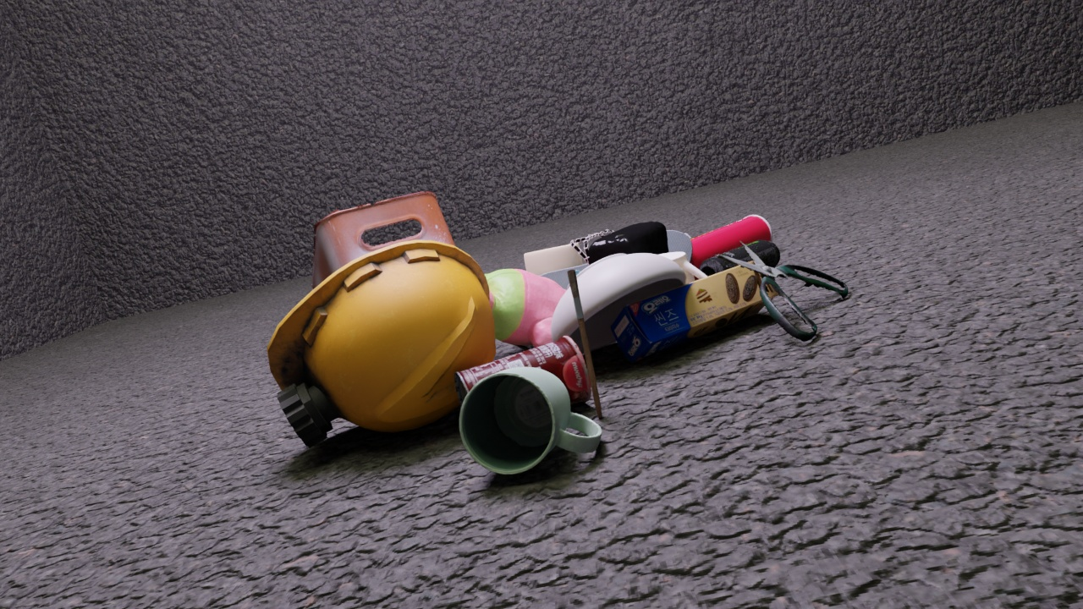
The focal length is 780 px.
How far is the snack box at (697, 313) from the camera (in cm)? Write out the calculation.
Edges: (614, 336), (760, 281)
Real span parallel to the image plane ≈ 18.6 cm
Apparent span = sqrt((760 - 614)^2 + (336 - 281)^2) = 156 px
Distance = focal length * real span / apparent span = 780 * 18.6 / 156 = 93.0 cm
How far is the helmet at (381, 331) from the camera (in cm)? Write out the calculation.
Edges: (267, 344), (495, 342)
Real span parallel to the image plane ≈ 24.0 cm
Apparent span = sqrt((495 - 267)^2 + (344 - 342)^2) = 228 px
Distance = focal length * real span / apparent span = 780 * 24.0 / 228 = 82.1 cm
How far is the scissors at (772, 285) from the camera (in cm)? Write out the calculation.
Edges: (720, 254), (818, 333)
Real span parallel to the image plane ≈ 14.7 cm
Apparent span = sqrt((818 - 720)^2 + (333 - 254)^2) = 126 px
Distance = focal length * real span / apparent span = 780 * 14.7 / 126 = 91.0 cm
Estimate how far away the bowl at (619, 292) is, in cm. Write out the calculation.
Edges: (555, 341), (659, 255)
Real span parallel to the image plane ≈ 16.1 cm
Apparent span = sqrt((659 - 555)^2 + (341 - 255)^2) = 135 px
Distance = focal length * real span / apparent span = 780 * 16.1 / 135 = 93.0 cm
